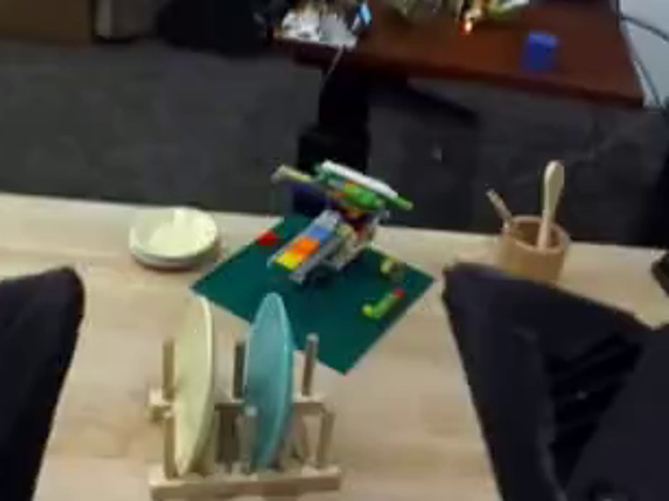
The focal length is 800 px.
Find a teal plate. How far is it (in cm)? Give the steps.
Position in the image: (272, 333)
Edge pixels: (268, 294), (268, 467)
Size in pixels = 467 - 294 = 173 px
Physical size ≈ 11.4 cm
Distance from the camera = focal length * physical size / size in pixels = 800 * 11.4 / 173 = 52.7 cm
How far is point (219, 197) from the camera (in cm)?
244.3
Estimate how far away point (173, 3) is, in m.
3.35
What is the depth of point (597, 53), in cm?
152.1
